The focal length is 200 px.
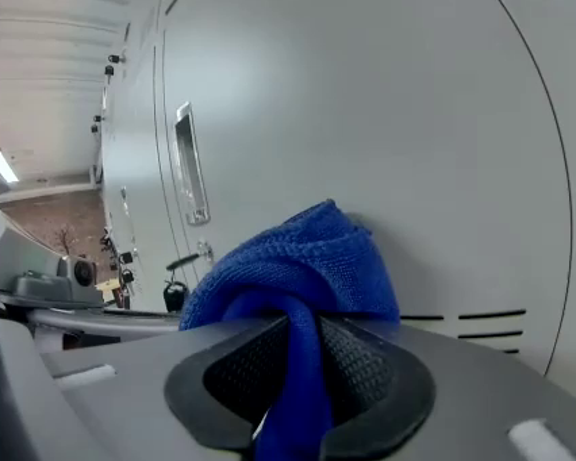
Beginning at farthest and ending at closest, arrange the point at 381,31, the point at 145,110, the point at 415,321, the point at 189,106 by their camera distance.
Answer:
the point at 145,110 → the point at 189,106 → the point at 415,321 → the point at 381,31

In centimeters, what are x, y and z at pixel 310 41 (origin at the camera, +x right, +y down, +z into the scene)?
(1.0, -9.3, 7.6)

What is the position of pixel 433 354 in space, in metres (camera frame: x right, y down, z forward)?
(0.046, 0.042, 0.053)

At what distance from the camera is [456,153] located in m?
0.056

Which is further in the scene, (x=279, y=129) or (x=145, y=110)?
(x=145, y=110)

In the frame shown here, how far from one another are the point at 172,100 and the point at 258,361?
227mm

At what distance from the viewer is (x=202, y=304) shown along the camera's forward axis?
4.00 inches

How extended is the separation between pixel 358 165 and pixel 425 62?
50 millimetres

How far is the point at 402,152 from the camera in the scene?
0.068 meters

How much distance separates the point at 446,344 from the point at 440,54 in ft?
0.355

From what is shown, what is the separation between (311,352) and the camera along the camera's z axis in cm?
9.5

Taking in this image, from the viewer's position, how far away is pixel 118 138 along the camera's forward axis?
0.341 meters

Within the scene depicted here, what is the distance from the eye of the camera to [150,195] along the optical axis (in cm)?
23.9

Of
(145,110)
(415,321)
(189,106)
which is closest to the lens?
(415,321)

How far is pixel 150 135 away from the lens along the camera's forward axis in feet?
0.696

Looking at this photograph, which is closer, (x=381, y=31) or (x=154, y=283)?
(x=381, y=31)

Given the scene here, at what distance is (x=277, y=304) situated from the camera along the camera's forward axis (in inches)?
3.95

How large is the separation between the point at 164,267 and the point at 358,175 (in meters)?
0.277

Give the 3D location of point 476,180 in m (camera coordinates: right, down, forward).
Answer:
(0.068, -0.016, 0.055)

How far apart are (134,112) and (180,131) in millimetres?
192

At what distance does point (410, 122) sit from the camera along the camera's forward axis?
6.3 cm

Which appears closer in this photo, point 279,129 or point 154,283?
point 279,129

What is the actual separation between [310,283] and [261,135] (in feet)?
0.276
